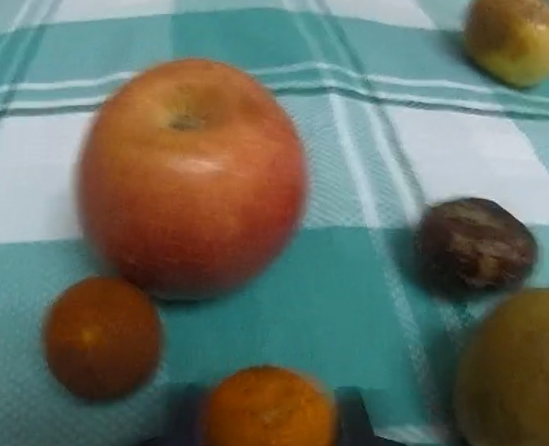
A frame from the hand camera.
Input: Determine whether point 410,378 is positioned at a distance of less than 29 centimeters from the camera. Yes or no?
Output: yes
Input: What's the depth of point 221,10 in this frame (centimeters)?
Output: 28 centimeters
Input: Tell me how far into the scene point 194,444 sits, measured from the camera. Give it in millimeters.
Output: 94 millimeters
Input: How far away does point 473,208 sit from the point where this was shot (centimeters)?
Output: 15 centimeters
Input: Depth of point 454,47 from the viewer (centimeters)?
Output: 28 centimeters
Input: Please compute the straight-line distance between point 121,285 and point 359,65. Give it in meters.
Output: 0.18 meters
